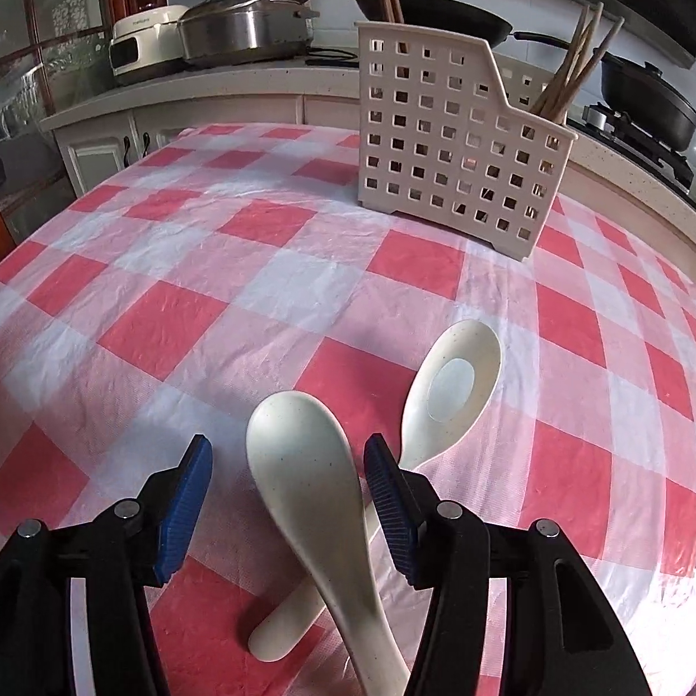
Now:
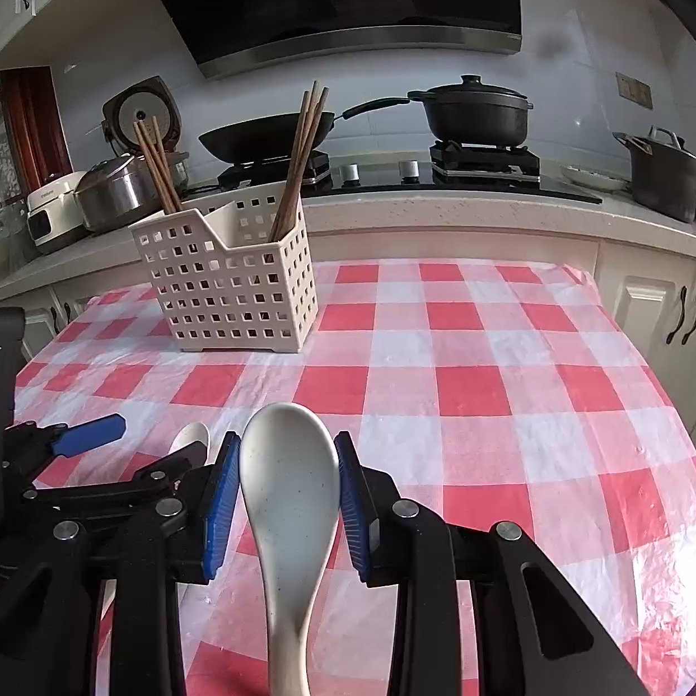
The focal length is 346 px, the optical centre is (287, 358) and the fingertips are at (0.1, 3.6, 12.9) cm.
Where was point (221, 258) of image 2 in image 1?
[492, 112]
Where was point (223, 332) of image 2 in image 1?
[441, 200]
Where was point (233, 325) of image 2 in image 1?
[462, 197]
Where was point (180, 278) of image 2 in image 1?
[413, 111]
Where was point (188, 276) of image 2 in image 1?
[428, 114]
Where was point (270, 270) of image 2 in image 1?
[547, 156]
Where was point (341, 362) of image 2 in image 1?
[568, 293]
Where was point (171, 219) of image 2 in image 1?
[438, 36]
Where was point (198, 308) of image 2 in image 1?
[421, 158]
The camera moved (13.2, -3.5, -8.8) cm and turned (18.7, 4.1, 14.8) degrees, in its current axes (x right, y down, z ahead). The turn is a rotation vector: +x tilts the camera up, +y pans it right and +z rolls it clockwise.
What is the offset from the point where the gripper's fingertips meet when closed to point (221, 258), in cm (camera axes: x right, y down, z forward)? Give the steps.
In image 1: (492, 112)
Lens distortion: too large to triangulate
Depth ≈ 28.1 cm
Right of the camera ≈ -5.6 cm
Down from the camera ≈ -8.5 cm
Offset = (right, down, depth) − fingertips = (-5.6, -8.5, 28.1) − (0.1, 3.6, 12.9) = (-5.7, -12.1, 15.2) cm
Is that point where the fingertips would close? no
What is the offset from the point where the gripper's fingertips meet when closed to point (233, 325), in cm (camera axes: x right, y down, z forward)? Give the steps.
In image 1: (462, 197)
Lens distortion: too large to triangulate
Depth ≈ 32.3 cm
Right of the camera = (x − centre x) × depth / focal length = (233 − 287) × 32.3 / 346 = -5.0 cm
Down from the camera = (y − centre y) × depth / focal length = (325 − 358) × 32.3 / 346 = -3.1 cm
Offset = (right, down, depth) − fingertips = (-5.0, -3.1, 32.3) − (0.1, 3.6, 12.9) = (-5.1, -6.7, 19.4) cm
Is that point where the fingertips would close? no
